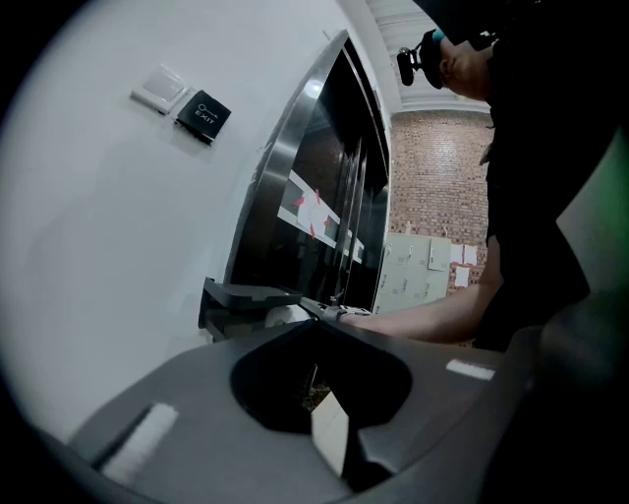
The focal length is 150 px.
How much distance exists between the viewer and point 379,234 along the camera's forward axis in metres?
1.765
